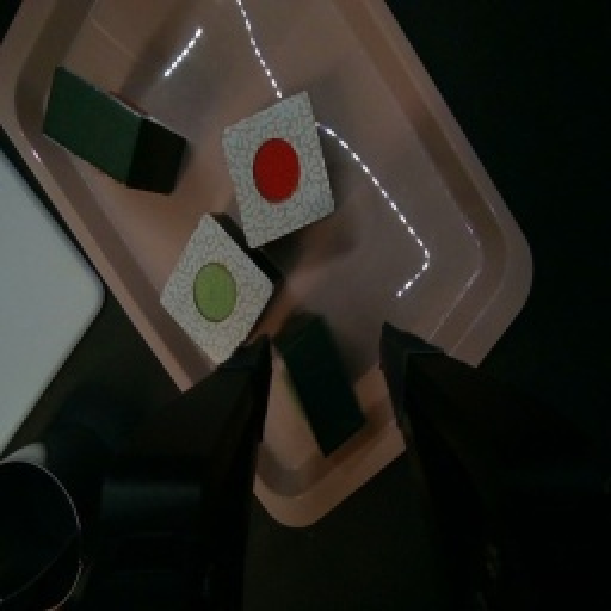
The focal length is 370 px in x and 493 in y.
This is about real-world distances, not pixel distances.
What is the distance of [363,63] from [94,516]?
19.1cm

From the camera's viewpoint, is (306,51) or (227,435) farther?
(306,51)

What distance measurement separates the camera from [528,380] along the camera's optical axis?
0.169 meters

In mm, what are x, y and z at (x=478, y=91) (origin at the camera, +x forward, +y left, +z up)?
(159, -73, 69)

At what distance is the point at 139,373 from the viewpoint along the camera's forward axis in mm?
182

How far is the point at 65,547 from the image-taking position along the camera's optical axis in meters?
0.176

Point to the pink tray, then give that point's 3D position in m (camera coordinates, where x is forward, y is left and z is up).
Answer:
[359,194], at (0.165, -0.023, 0.037)

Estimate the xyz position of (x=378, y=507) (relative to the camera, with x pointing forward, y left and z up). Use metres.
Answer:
(0.180, -0.034, -0.073)

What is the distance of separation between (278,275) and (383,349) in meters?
0.052

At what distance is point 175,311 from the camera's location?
6.02 inches

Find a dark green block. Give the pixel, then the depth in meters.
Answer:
(115, 127), 0.130 meters

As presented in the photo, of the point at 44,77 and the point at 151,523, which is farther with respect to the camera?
the point at 44,77

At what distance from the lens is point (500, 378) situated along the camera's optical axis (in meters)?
0.170

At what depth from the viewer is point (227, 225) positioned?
0.512 feet

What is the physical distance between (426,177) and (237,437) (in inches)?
4.62

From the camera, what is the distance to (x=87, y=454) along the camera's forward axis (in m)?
0.174

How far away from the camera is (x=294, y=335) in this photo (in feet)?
0.508

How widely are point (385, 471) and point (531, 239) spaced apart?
103 mm

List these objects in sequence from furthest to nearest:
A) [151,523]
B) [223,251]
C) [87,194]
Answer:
[87,194] → [223,251] → [151,523]
